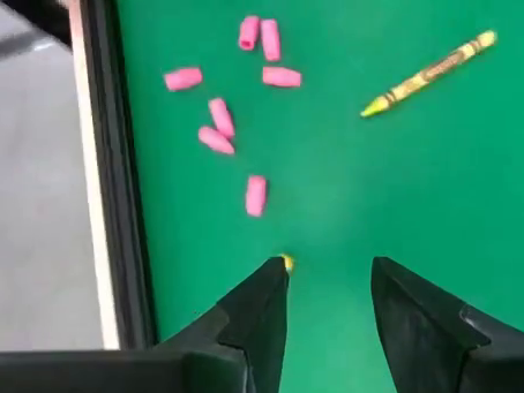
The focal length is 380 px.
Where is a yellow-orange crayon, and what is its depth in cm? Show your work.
Location: (484, 40)
Endpoints: (361, 116), (495, 34)
Size in pixels = √((495 − 361)² + (116 − 34)²) = 157 px
Actual size ≈ 9.6 cm
Depth = focal length × actual size / size in pixels = 380 × 9.6 / 157 = 23.2 cm
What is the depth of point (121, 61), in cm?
28.5
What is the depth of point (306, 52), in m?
0.259
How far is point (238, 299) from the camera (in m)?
0.078
